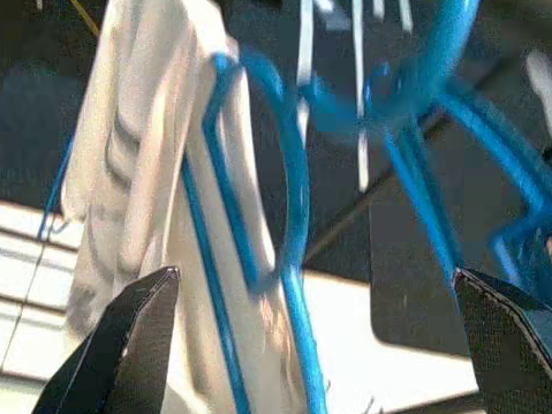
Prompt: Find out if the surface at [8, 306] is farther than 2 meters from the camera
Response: nope

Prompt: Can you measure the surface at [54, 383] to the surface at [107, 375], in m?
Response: roughly 0.009 meters

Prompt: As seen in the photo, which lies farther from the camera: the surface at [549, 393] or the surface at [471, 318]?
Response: the surface at [471, 318]

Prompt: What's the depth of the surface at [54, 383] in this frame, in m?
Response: roughly 0.074 meters

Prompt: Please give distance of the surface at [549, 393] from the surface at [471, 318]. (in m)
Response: roughly 0.029 meters

